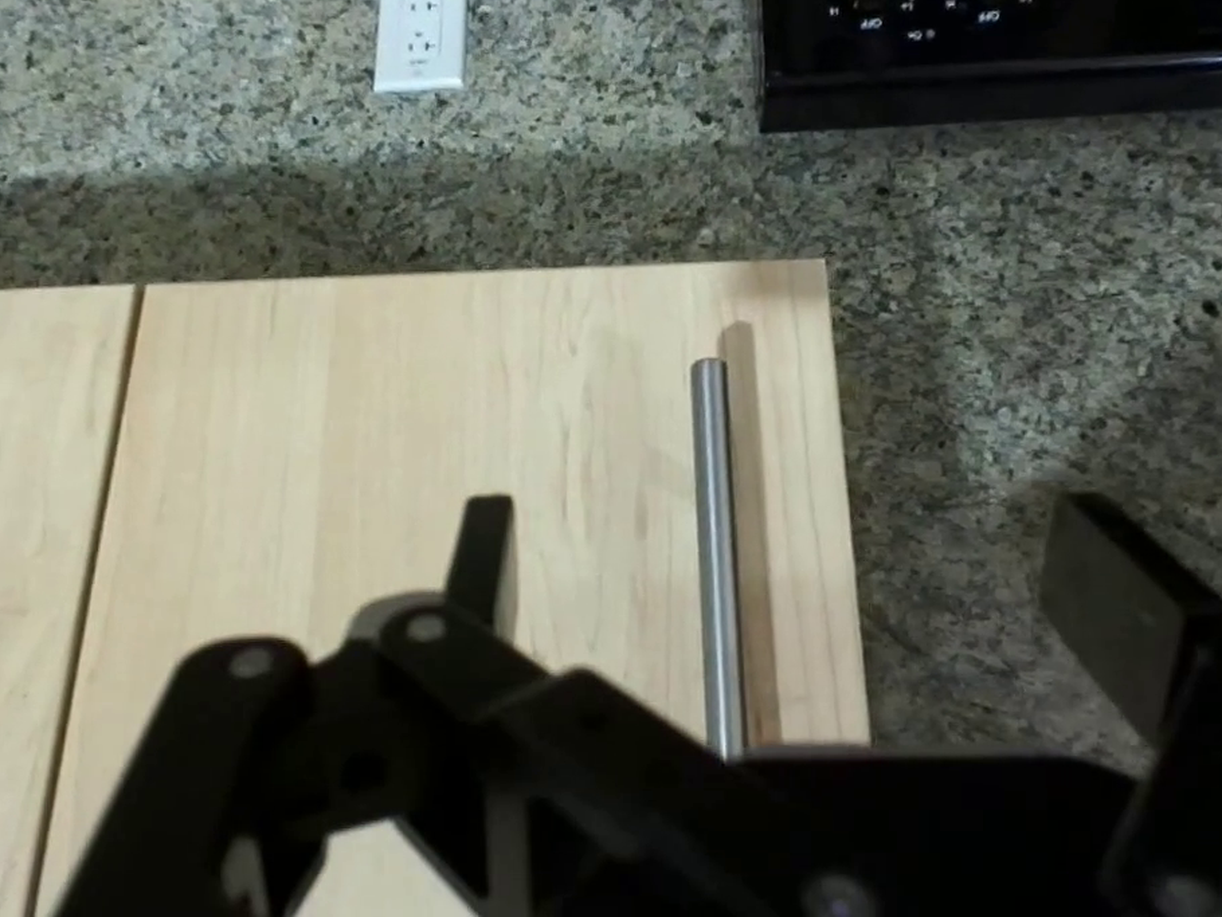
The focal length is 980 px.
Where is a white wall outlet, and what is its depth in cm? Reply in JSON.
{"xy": [422, 32], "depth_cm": 76.6}
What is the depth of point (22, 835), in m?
0.30
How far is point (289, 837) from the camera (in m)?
0.11
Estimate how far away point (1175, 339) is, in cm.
64.7
